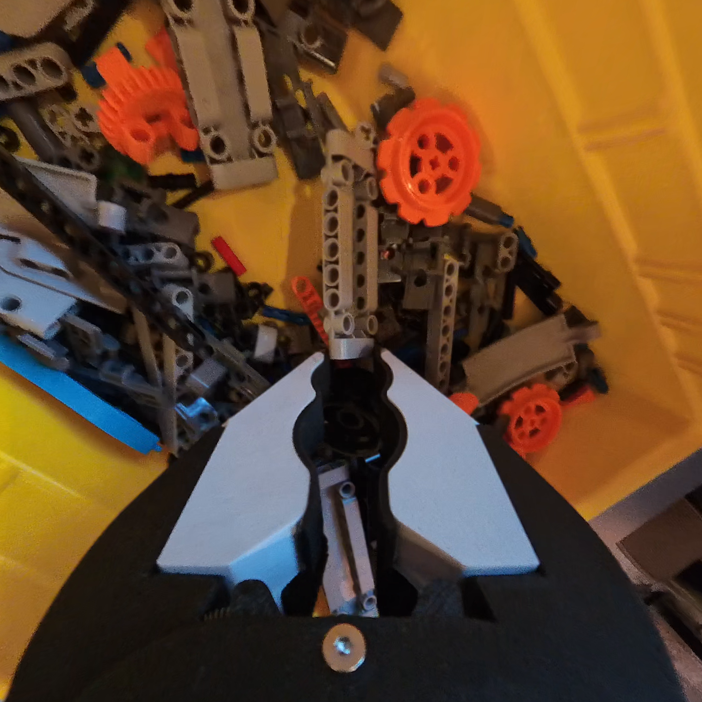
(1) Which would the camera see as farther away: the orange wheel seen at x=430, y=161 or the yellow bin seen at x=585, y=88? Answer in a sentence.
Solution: Of the pair the orange wheel seen at x=430, y=161 and the yellow bin seen at x=585, y=88, the one farther out is the orange wheel.
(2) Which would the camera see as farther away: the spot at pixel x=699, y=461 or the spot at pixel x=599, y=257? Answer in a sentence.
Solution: Of the pair the spot at pixel x=699, y=461 and the spot at pixel x=599, y=257, the one farther out is the spot at pixel x=699, y=461.
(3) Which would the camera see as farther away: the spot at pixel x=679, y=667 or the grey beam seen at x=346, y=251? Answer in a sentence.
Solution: Of the pair the spot at pixel x=679, y=667 and the grey beam seen at x=346, y=251, the one farther out is the spot at pixel x=679, y=667.
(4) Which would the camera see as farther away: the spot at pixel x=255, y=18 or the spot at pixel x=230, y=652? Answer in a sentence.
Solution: Of the pair the spot at pixel x=255, y=18 and the spot at pixel x=230, y=652, the one farther out is the spot at pixel x=255, y=18.
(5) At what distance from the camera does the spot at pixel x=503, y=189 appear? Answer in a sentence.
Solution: From where the picture was taken, the spot at pixel x=503, y=189 is about 15.5 centimeters away.
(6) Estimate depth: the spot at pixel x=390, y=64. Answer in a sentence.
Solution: The image puts the spot at pixel x=390, y=64 at a depth of 13.9 centimeters.
